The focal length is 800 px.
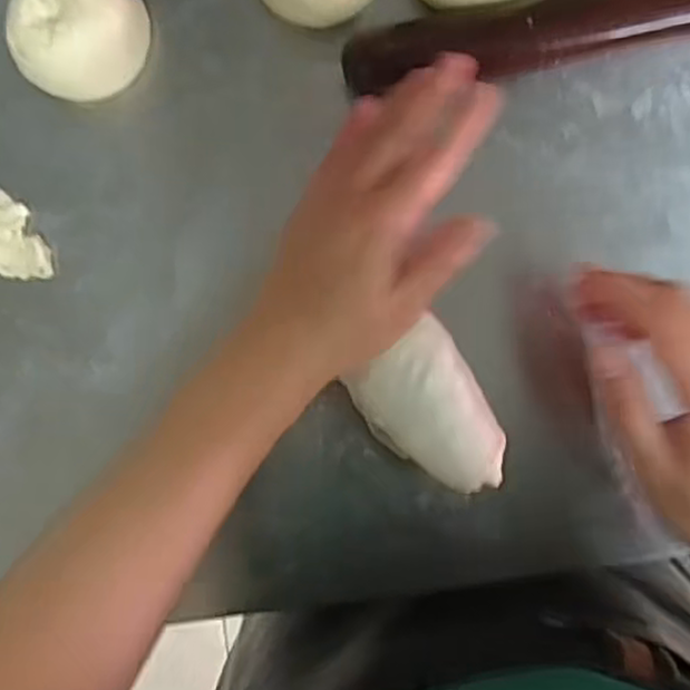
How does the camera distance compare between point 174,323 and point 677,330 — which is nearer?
point 677,330

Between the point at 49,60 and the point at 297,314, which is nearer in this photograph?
the point at 297,314

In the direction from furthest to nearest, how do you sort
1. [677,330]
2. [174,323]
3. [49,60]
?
[174,323], [49,60], [677,330]

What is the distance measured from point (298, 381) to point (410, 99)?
146 mm

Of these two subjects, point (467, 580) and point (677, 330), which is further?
point (467, 580)

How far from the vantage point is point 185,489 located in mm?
344

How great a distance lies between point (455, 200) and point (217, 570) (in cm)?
25.0

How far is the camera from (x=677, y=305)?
1.112 ft

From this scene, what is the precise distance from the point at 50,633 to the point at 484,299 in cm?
27.1

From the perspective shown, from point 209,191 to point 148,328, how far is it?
85 mm

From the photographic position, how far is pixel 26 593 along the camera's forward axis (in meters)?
0.314

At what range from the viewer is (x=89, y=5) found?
403 mm

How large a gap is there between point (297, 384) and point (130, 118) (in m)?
0.196

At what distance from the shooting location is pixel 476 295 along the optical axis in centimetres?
45.6

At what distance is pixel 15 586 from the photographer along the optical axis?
0.316 m

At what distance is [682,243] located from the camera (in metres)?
0.452

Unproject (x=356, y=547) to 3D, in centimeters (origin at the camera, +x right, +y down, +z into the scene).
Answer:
(0.7, 11.4, 47.7)

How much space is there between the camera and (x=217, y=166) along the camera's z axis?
1.485 feet

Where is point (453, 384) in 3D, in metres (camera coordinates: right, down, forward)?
(0.056, 0.019, 0.418)

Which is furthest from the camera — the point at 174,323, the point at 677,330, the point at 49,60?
the point at 174,323

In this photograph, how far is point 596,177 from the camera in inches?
17.64

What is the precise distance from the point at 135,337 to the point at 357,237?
0.170 m

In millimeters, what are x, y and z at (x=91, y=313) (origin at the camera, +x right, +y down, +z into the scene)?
(-145, -20, 466)
